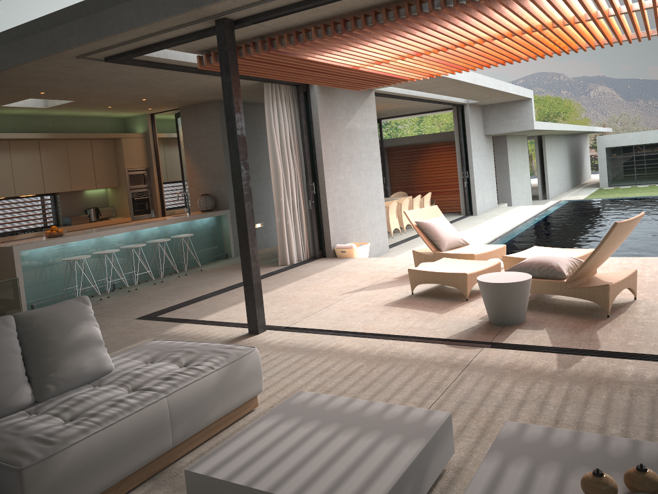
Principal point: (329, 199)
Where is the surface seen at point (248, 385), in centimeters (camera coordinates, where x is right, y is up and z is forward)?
(-50, -115, 352)

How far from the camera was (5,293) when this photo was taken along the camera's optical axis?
366 cm

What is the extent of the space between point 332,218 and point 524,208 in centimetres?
978

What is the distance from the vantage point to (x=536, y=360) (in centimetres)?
401

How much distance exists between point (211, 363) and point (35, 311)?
40.7 inches

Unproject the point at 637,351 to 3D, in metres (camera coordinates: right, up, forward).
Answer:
(2.19, -1.08, 4.04)

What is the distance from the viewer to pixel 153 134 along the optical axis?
11.6m

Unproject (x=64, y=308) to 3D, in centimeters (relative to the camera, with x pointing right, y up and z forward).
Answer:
(-154, -64, 332)

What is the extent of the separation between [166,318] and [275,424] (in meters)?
3.84

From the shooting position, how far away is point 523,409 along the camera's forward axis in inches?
129

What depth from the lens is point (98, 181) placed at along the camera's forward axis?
10905 mm

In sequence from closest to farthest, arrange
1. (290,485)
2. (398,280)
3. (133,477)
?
(290,485), (133,477), (398,280)

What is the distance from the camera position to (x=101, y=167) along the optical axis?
11.0m

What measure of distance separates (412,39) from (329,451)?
180 inches

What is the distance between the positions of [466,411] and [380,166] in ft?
27.0

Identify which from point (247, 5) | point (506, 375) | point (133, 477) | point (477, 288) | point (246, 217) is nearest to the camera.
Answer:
point (133, 477)

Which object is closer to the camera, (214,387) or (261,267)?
(214,387)

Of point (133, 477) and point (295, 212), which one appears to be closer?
point (133, 477)

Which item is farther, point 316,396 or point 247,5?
point 247,5

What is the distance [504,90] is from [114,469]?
13.2 metres

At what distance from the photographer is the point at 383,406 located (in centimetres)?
292

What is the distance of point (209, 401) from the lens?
3224 millimetres

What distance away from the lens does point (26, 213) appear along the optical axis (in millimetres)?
10212
